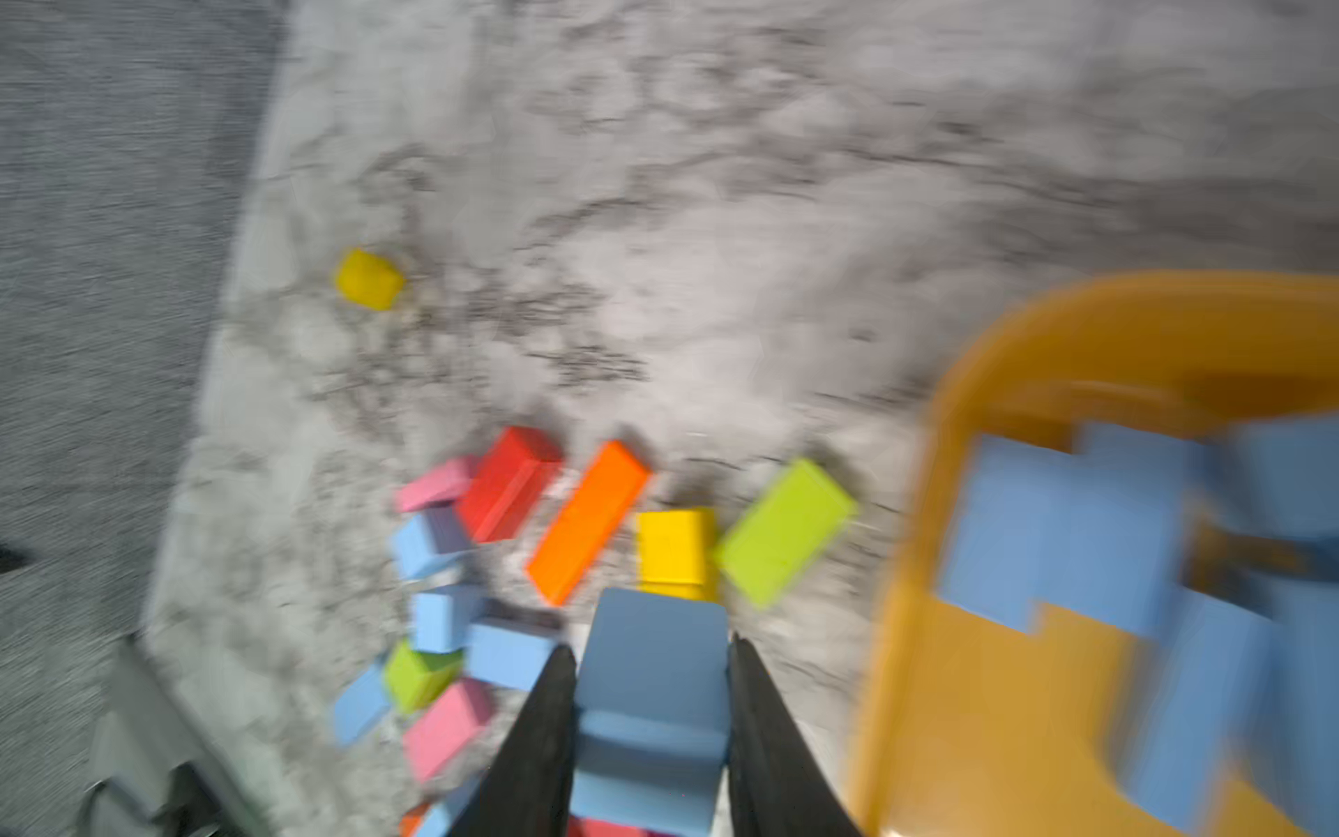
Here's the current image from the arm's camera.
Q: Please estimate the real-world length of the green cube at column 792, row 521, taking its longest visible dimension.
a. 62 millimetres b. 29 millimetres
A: a. 62 millimetres
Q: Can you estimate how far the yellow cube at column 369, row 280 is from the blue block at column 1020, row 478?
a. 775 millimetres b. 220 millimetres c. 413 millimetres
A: c. 413 millimetres
